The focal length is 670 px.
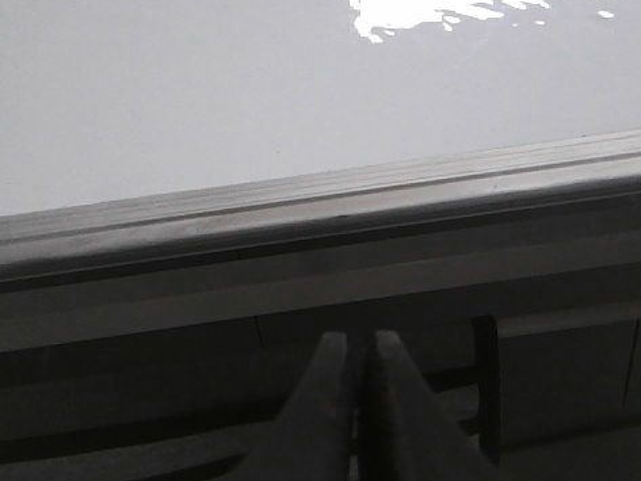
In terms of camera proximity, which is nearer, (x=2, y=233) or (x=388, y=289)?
(x=2, y=233)

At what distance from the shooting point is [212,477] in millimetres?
387

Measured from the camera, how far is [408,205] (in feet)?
0.759

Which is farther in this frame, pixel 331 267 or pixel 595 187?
pixel 331 267

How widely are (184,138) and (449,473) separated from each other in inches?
7.58

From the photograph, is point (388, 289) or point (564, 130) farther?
point (388, 289)

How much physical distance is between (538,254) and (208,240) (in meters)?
0.128

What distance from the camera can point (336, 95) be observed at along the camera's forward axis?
0.243m

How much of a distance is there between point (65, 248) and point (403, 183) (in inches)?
4.65

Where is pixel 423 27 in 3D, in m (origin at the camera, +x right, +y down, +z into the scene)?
(0.039, -0.080, 0.245)

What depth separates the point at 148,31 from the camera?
0.825ft

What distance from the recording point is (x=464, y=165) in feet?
0.774

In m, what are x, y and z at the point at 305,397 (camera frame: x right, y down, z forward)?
(-0.002, 0.021, 0.090)

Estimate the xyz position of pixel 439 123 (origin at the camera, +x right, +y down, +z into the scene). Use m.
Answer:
(0.044, -0.042, 0.240)

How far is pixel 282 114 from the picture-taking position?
0.800 ft

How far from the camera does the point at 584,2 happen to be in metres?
0.242

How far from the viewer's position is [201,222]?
0.238m

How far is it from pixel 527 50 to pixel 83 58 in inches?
6.52

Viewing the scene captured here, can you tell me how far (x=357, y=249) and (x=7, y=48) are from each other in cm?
15.1

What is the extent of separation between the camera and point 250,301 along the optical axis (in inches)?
10.54
